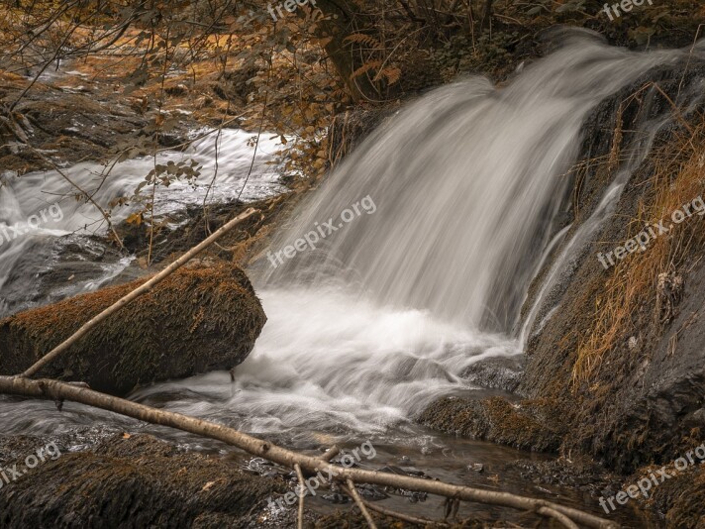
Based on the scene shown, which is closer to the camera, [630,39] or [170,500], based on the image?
[170,500]

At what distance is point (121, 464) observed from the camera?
2.98 meters

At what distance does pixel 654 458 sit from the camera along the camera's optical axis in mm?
3395

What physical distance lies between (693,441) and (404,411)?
1.75m

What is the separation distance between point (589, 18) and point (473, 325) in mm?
4198

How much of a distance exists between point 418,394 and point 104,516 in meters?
2.35

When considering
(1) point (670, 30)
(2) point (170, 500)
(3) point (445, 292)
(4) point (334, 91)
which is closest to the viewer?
(2) point (170, 500)

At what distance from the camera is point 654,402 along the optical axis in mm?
3408

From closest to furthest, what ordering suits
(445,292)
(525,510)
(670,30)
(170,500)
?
(525,510) < (170,500) < (445,292) < (670,30)

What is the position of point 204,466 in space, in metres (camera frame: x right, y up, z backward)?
(-0.58, -0.79, -3.03)

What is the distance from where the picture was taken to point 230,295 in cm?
536

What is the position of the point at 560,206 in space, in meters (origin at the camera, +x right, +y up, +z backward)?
(1.56, 0.43, -5.82)

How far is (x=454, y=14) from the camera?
8.52 metres

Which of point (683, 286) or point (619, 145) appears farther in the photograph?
point (619, 145)

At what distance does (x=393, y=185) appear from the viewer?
24.0ft

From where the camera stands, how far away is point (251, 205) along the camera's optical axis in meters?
8.92

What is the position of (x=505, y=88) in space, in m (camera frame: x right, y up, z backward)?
(1.48, 1.70, -7.54)

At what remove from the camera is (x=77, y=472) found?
290cm

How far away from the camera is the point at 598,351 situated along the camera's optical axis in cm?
408

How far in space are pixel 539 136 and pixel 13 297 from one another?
202 inches

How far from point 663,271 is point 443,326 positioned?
7.22 ft

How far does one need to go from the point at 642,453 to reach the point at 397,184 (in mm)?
4234

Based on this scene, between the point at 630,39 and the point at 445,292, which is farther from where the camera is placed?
the point at 630,39
